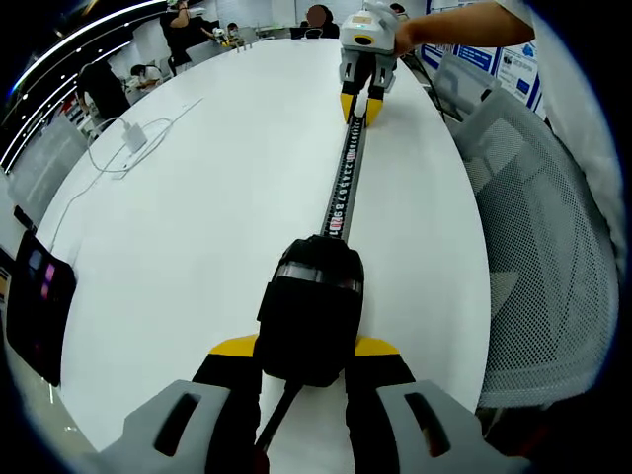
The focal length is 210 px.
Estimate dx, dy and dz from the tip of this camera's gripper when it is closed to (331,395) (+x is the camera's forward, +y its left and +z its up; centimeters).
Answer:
(1.3, -1.3, -6.2)

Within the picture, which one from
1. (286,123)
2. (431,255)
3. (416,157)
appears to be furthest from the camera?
(286,123)

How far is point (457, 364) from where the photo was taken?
0.132m

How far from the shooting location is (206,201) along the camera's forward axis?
22.2 centimetres

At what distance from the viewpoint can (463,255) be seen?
18.4 centimetres

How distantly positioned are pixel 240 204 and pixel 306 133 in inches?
5.99

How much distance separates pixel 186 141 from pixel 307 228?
11.42 inches

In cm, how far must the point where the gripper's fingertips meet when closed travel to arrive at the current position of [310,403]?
6.8

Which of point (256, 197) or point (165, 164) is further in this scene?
point (165, 164)

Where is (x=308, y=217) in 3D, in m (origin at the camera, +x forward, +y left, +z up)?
(0.208, 0.002, 0.022)

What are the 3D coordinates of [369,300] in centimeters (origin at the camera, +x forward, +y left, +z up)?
(16.8, -5.1, -5.2)

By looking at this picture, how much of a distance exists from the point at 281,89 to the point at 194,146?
0.835 ft

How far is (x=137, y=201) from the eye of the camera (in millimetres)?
232

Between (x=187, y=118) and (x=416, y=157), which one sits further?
(x=187, y=118)

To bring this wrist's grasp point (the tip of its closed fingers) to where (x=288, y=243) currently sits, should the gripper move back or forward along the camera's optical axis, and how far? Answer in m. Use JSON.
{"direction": "forward", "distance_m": 0.079}

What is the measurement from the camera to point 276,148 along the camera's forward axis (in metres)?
0.265

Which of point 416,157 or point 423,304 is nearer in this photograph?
point 423,304

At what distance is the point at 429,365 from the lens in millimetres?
136

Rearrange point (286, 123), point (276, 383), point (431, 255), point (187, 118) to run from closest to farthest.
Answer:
point (276, 383)
point (431, 255)
point (286, 123)
point (187, 118)

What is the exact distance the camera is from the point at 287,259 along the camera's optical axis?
0.086m

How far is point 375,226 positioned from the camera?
0.663 feet

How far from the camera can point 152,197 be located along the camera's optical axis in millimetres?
234

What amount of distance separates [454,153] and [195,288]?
1.358 feet

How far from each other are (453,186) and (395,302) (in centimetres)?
19.0

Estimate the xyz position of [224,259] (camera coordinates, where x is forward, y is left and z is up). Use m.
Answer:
(0.187, 0.081, -0.019)

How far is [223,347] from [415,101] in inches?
22.02

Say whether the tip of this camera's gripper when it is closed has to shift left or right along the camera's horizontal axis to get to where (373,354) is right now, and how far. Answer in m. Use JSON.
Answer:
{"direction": "right", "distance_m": 0.026}
